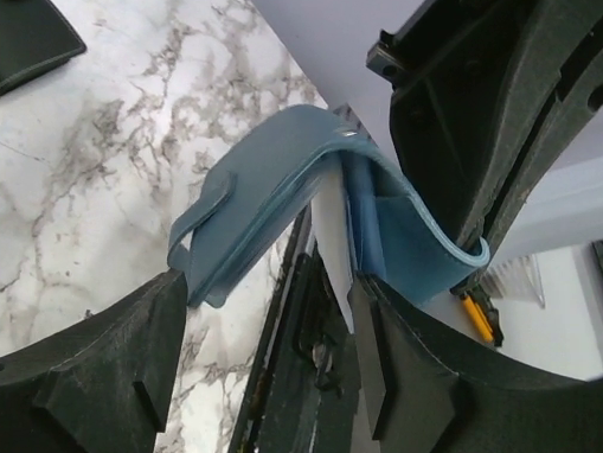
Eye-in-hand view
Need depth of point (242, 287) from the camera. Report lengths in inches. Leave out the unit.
15.8
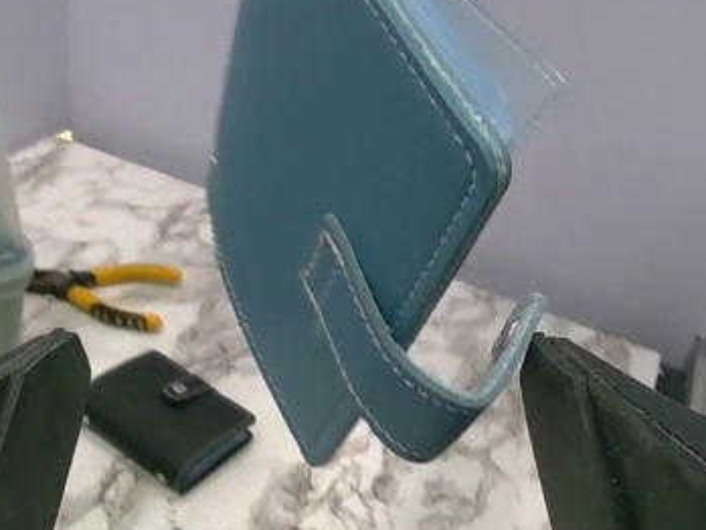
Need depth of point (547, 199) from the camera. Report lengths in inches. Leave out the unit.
29.5
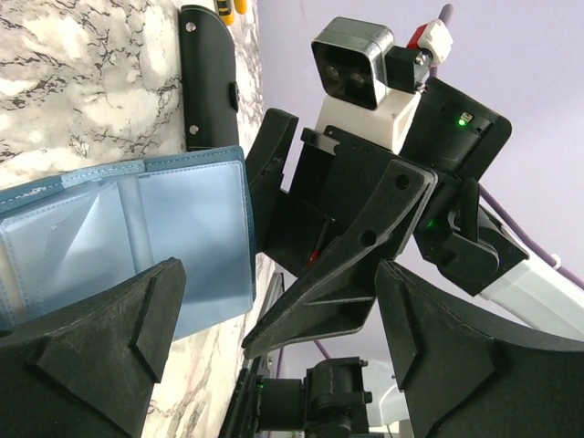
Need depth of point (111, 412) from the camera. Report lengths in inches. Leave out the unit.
3.6
